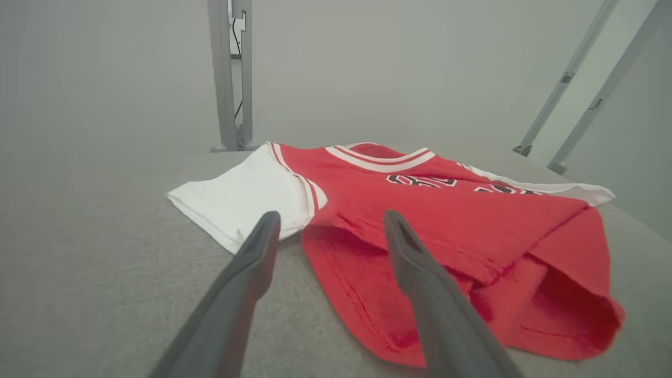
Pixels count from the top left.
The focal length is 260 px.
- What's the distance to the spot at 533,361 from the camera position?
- approximately 0.158 m
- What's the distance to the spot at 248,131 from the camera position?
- approximately 0.593 m
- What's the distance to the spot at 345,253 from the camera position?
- approximately 0.178 m
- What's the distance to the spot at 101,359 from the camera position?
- approximately 0.116 m
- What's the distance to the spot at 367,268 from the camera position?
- approximately 0.170 m
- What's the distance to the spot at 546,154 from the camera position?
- approximately 0.929 m
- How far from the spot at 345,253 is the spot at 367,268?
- approximately 0.019 m
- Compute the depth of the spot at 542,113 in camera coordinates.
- approximately 0.903 m
